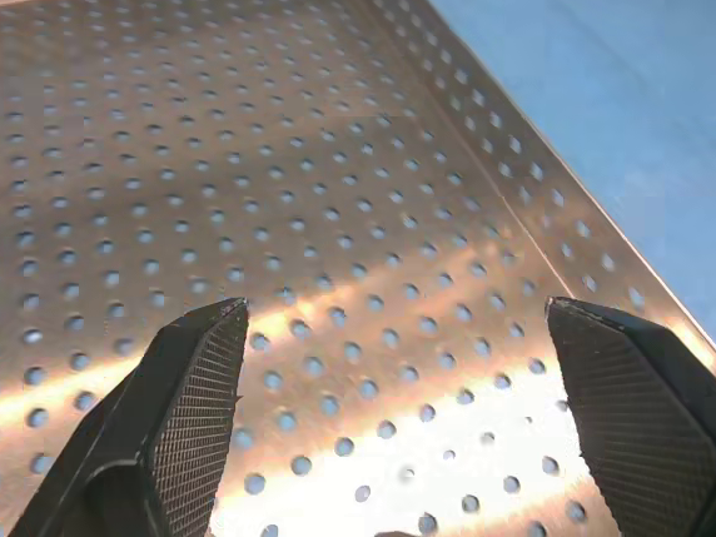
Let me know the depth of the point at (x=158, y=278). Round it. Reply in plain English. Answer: Along the camera's viewing axis, the point at (x=158, y=278) is 8 in out.
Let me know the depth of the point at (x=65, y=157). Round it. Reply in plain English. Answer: Along the camera's viewing axis, the point at (x=65, y=157) is 9 in out.
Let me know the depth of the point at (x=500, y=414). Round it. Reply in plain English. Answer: Along the camera's viewing axis, the point at (x=500, y=414) is 8 in out.
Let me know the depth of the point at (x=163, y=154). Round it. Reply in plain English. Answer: Along the camera's viewing axis, the point at (x=163, y=154) is 9 in out.
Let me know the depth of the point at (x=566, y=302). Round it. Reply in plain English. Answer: Along the camera's viewing axis, the point at (x=566, y=302) is 4 in out.
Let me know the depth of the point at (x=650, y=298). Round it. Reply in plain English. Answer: Along the camera's viewing axis, the point at (x=650, y=298) is 9 in out.
